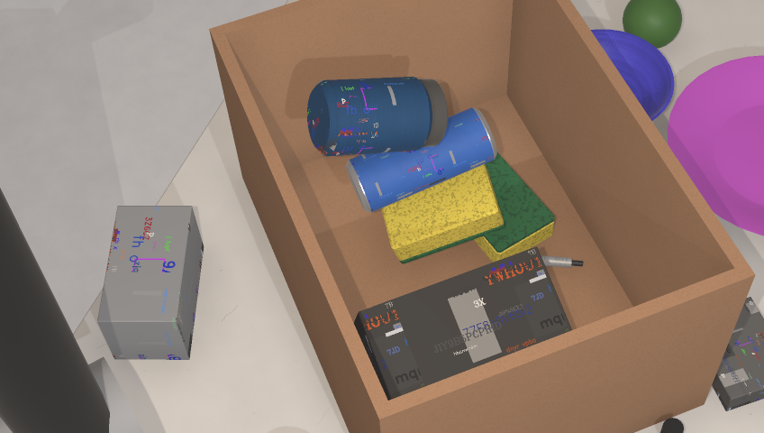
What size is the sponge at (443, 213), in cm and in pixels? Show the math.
Actual span: about 10.7 cm
Edge pixels: (388, 233), (496, 195)
Apparent span = sqrt((496 - 388)^2 + (233 - 195)^2) = 114 px
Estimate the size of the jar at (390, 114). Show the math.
Actual span: about 12.2 cm
Edge pixels: (307, 118), (446, 113)
Apparent span = sqrt((446 - 307)^2 + (118 - 113)^2) = 139 px
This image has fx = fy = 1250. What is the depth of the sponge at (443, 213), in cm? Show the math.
Depth = focal length * actual span / apparent span = 1250 * 10.7 / 114 = 117.3 cm
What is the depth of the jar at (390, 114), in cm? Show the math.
Depth = focal length * actual span / apparent span = 1250 * 12.2 / 139 = 109.7 cm
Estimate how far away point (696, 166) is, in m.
1.24
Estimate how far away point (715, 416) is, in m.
1.10
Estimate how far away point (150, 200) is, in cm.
209.6
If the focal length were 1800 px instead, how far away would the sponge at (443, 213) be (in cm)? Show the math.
Depth = focal length * actual span / apparent span = 1800 * 10.7 / 114 = 168.9 cm
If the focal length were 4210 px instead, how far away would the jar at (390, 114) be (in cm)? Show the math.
Depth = focal length * actual span / apparent span = 4210 * 12.2 / 139 = 369.5 cm
